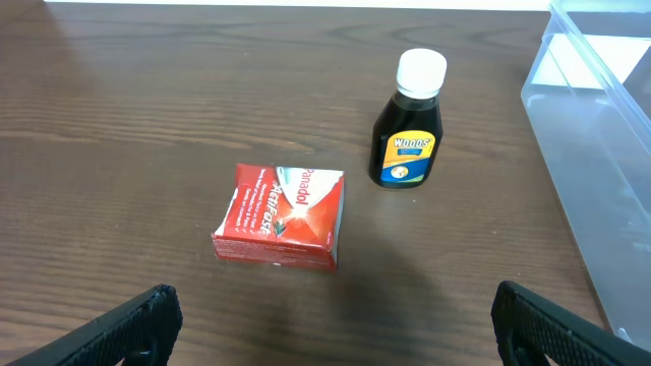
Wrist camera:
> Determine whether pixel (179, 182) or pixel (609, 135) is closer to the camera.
Measured from the camera, the closer of pixel (179, 182) and pixel (609, 135) is pixel (609, 135).
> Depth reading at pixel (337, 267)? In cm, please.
The depth at pixel (337, 267) is 23.6 centimeters.
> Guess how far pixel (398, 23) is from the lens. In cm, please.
The depth of pixel (398, 23) is 50.1 centimeters.
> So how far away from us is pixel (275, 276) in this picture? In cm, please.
The camera is separated from pixel (275, 276) by 23.3 centimeters.
